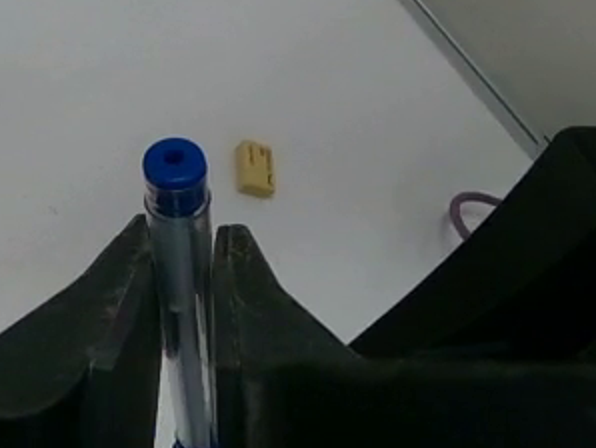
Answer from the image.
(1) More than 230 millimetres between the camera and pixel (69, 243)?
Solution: Yes.
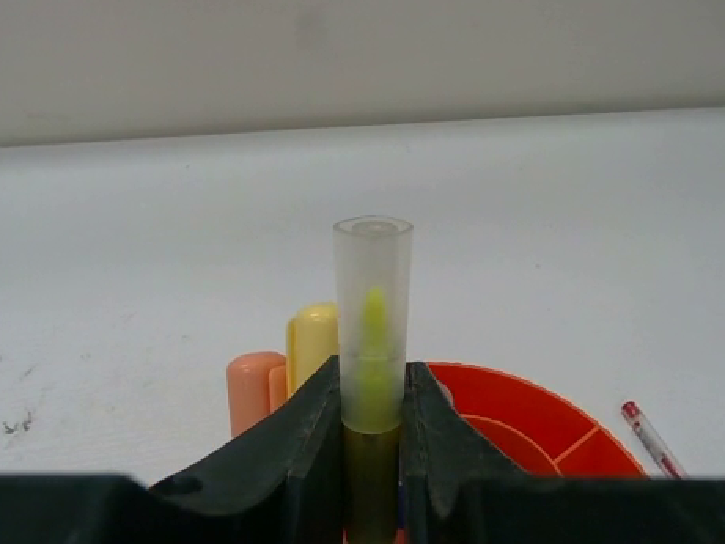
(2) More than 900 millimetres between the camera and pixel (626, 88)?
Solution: No.
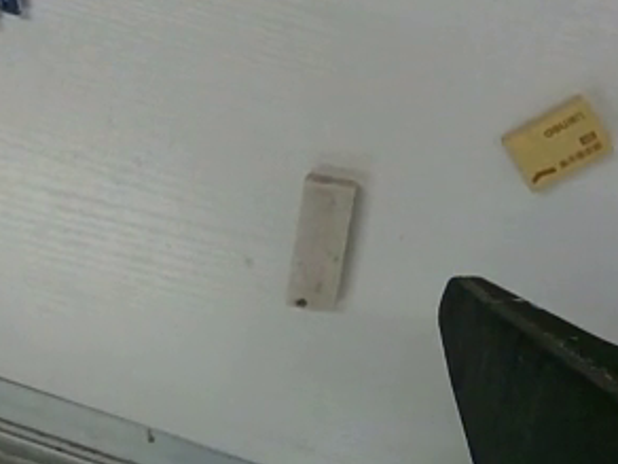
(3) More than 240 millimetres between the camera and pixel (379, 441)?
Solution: Yes.
